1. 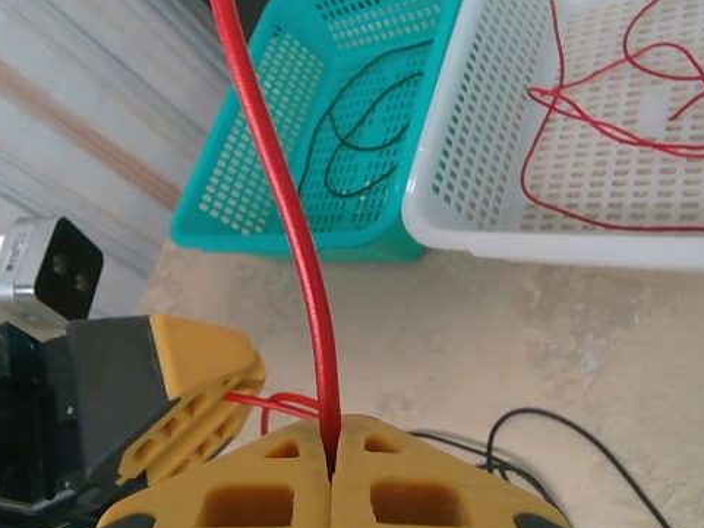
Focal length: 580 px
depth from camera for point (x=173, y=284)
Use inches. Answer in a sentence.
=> It's roughly 27.6 inches from the lens.
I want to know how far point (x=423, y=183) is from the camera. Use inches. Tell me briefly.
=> About 16.3 inches from the camera.
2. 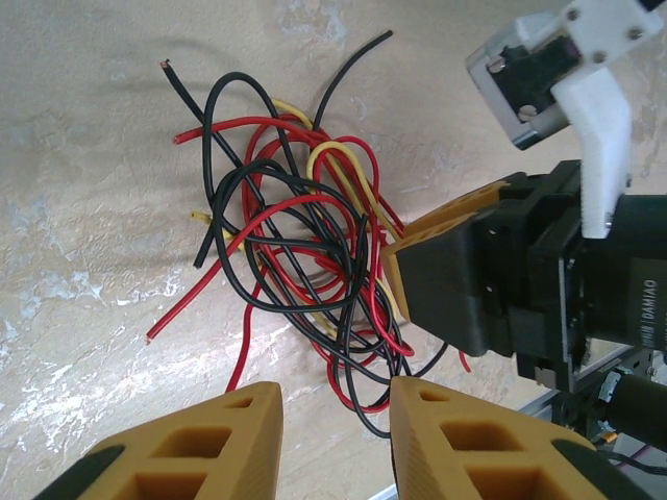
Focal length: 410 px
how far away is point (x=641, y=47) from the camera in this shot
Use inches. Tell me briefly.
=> 15.7 inches, roughly.
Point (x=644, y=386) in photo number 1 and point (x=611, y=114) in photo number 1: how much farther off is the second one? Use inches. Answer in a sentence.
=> Depth difference is 3.6 inches.
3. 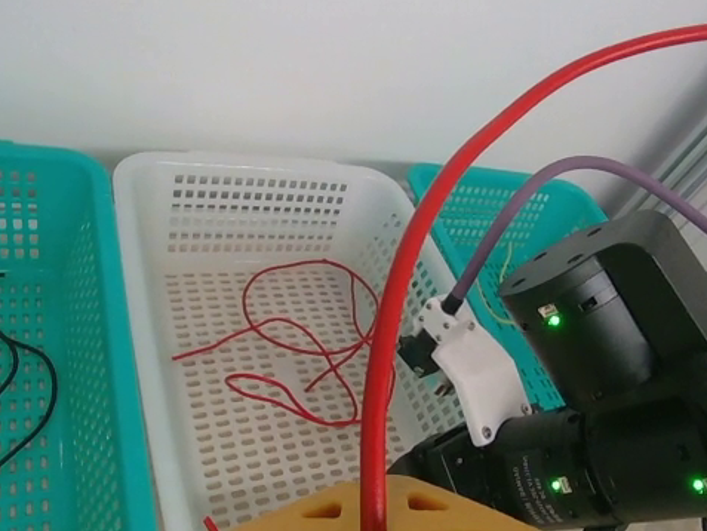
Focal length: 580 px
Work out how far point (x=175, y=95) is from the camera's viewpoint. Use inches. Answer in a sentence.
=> The depth is 22.7 inches.
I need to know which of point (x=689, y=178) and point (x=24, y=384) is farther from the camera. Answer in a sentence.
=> The farther one is point (x=689, y=178).
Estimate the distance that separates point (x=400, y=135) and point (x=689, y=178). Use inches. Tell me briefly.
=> Roughly 17.0 inches in a straight line.
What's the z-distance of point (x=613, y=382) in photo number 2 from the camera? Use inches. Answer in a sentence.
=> Its depth is about 16.7 inches.
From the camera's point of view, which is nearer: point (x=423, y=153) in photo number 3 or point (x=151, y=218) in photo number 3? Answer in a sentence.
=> Point (x=151, y=218) in photo number 3 is nearer.
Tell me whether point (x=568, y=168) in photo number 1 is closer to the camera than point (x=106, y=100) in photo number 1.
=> Yep
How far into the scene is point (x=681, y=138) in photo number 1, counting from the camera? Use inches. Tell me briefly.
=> Roughly 16.9 inches from the viewpoint.
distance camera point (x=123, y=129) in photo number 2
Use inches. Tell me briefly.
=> Roughly 6.9 inches.
